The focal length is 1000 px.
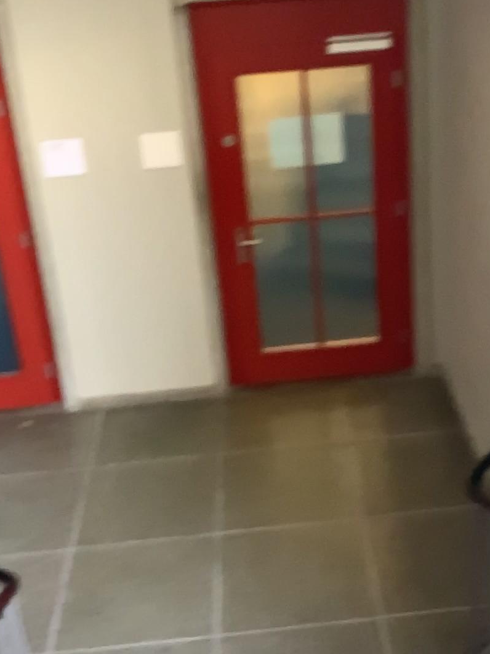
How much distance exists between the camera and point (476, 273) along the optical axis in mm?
4886

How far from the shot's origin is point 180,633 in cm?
449

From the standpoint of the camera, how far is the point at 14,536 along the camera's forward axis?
5132 mm

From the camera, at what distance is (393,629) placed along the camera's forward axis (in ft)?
14.3

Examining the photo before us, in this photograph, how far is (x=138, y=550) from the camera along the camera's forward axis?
16.4 feet
